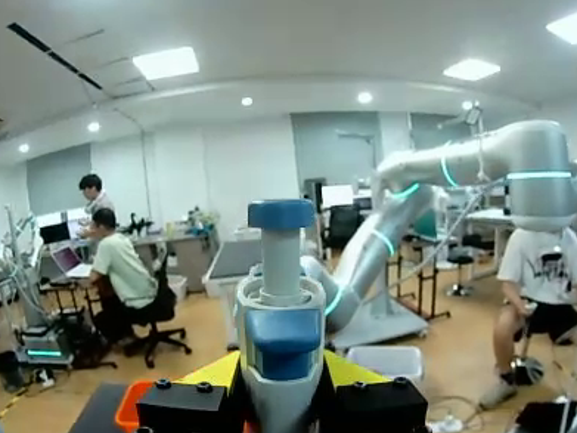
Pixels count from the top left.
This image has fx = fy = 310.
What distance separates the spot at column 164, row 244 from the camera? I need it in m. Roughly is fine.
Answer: 3.7 meters
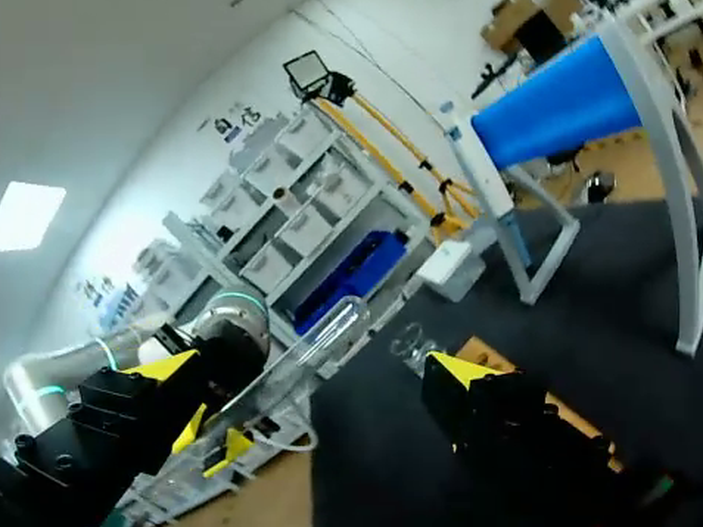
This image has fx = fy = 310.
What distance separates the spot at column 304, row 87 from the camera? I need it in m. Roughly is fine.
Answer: 1.6 meters
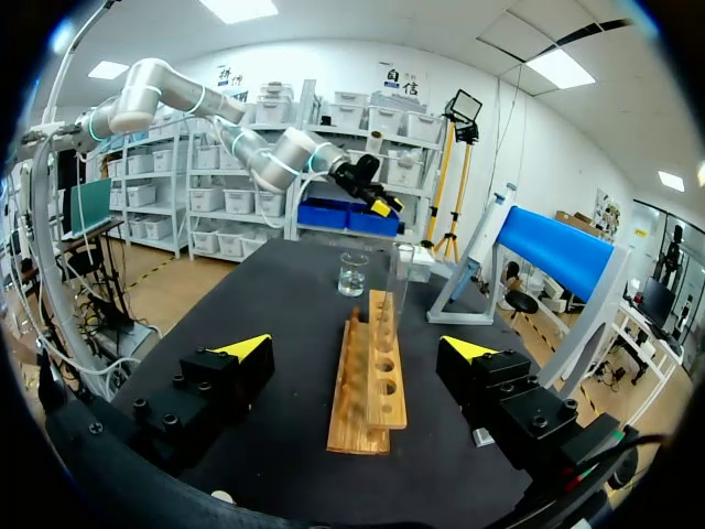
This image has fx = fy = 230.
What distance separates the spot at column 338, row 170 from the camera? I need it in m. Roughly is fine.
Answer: 0.6 meters
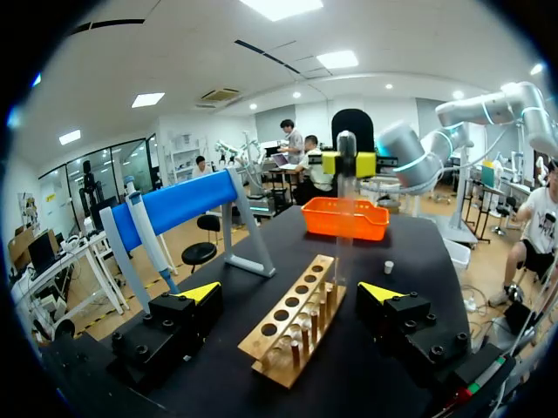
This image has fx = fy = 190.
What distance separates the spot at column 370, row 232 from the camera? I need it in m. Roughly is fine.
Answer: 0.5 meters
